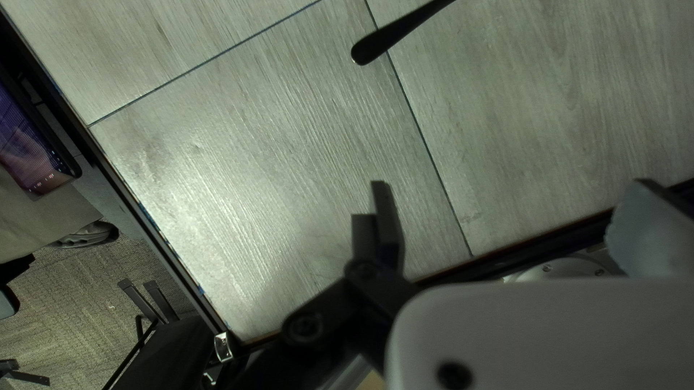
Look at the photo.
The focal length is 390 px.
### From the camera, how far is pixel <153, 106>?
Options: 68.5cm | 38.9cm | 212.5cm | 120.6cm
38.9cm

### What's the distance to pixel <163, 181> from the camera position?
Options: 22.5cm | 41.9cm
41.9cm

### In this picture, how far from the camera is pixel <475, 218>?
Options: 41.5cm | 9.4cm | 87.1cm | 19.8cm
41.5cm

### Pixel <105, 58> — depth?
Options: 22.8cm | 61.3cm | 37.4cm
37.4cm

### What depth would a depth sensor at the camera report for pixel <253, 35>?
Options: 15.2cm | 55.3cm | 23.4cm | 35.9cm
35.9cm

